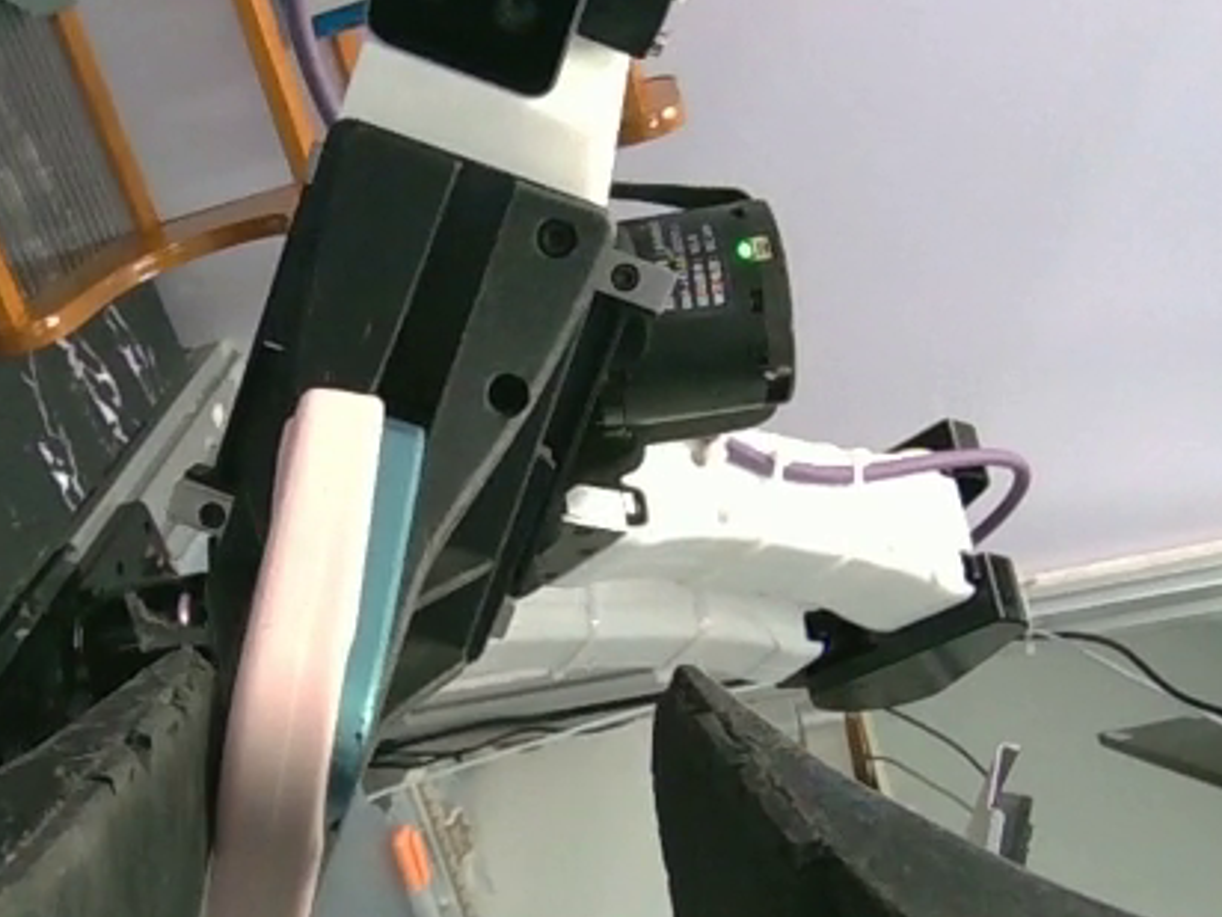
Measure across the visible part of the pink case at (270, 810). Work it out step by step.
True span ≈ 1.2 cm
Endpoints: (217, 801), (322, 819)
Span in pixels = √((322 − 217)² + (819 − 801)²) = 107 px
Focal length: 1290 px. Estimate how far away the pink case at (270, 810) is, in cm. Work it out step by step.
Depth = focal length × true span / span in pixels = 1290 × 1.2 / 107 = 14.5 cm
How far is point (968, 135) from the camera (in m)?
0.695
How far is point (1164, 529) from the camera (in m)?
0.791
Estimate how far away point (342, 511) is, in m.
0.158
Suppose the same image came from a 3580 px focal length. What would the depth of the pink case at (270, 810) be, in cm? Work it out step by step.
Depth = focal length × true span / span in pixels = 3580 × 1.2 / 107 = 40.1 cm
